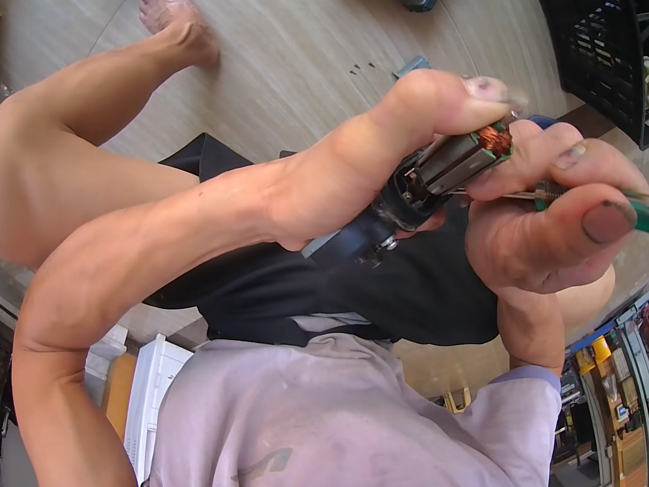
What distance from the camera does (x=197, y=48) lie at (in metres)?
0.338

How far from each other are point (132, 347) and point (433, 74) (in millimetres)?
1492

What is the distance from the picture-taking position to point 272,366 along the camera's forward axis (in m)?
0.262

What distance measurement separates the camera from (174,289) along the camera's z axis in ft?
0.895

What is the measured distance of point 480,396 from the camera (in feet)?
0.842

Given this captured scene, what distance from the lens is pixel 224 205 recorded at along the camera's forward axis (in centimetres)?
12.7

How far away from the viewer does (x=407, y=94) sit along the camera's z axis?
3.01 inches

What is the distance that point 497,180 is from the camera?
9.8 centimetres

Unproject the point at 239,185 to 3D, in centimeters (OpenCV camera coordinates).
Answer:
(-4.0, -2.8, 12.8)

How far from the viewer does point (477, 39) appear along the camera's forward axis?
1.292ft

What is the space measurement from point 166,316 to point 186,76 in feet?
3.202

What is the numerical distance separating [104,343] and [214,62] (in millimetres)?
1220

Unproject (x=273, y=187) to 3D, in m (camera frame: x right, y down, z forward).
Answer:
(-0.022, -0.025, 0.123)

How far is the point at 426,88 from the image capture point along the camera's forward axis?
0.074 meters

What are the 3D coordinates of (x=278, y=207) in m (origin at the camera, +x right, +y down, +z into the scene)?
(-0.020, -0.016, 0.121)
